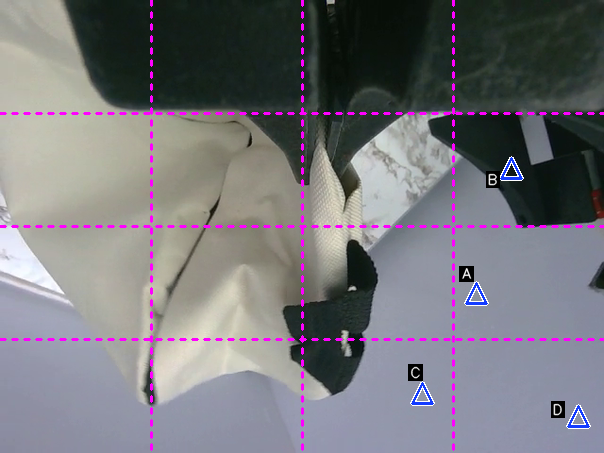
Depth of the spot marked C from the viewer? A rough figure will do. 588 millimetres
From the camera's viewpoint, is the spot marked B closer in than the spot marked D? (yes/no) yes
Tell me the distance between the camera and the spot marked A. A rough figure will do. 606 millimetres
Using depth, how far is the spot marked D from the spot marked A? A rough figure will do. 202 millimetres
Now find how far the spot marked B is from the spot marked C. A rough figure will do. 439 millimetres
